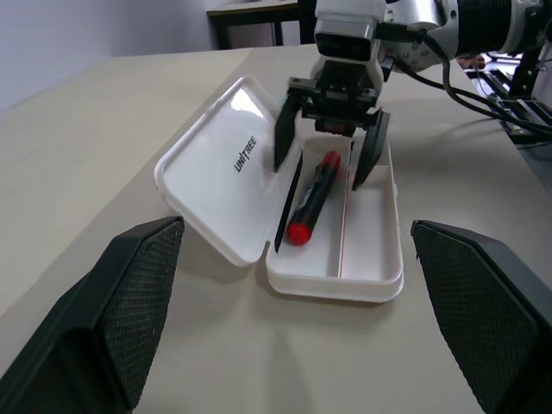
How far back from the lens is the surface at <248, 222>?
[A] 2.5 inches
[B] 1.3 inches
[C] 9.4 inches
[D] 4.9 inches
Answer:
C
how far away is the surface at <304, 252> from the camera in this shot
[A] 9.7 inches
[B] 6.8 inches
[C] 13.7 inches
[D] 19.3 inches
Answer:
A
Which is more close to camera, the surface at <329, 97> or the surface at <225, 211>?
[A] the surface at <329, 97>
[B] the surface at <225, 211>
Answer:
B
What's the range from the camera to the surface at <537, 25>?
[A] 5.5 inches
[B] 2.6 inches
[C] 11.5 inches
[D] 1.2 inches
Answer:
C
Next: the surface at <324, 249> or the surface at <534, 30>, which is closer to the camera?
[A] the surface at <534, 30>
[B] the surface at <324, 249>
Answer:
B
